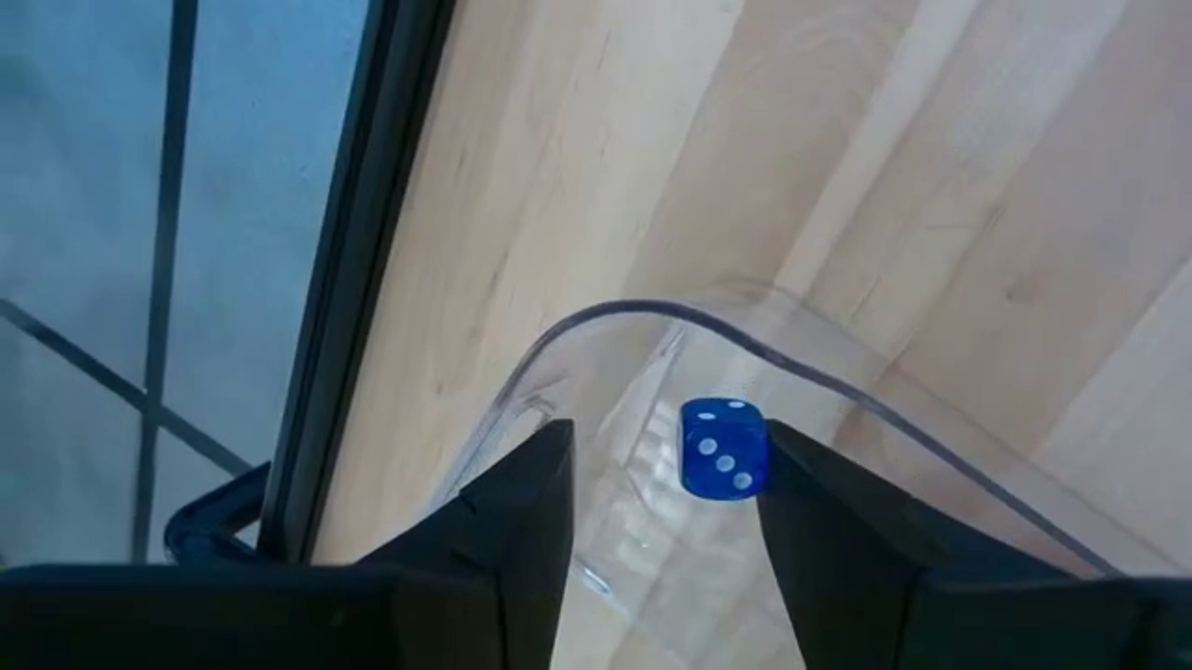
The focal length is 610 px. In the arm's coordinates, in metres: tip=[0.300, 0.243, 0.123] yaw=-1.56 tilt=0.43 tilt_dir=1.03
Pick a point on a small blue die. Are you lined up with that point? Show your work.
Small blue die: at (723, 449)
Where the gripper would land: (745, 357)
Error right in the picture ≈ 0.013 m (measured parallel to the ground, though from here the point appears left of the landing spot)
Error up in the picture ≈ 0.002 m
Picture right, in the arm's axes = (cos(yaw), sin(yaw)) = (cos(-1.56), sin(-1.56)) = (0.011, -1.000)
Picture up, in the arm's axes = (-sin(yaw), cos(yaw)) = (1.000, 0.011)
Move = error right × picture right + error up × picture up = 0.013 × (0.011, -1.000) + 0.002 × (1.000, 0.011) = (0.002, -0.013) m
New position = tip + move = (0.300, 0.243) + (0.002, -0.013) = (0.302, 0.230) m
Distance to move = √(0.002² + (-0.013)²) = 0.013 m
Lined up (within 0.02 m)? 0.013 < 0.02, so yes
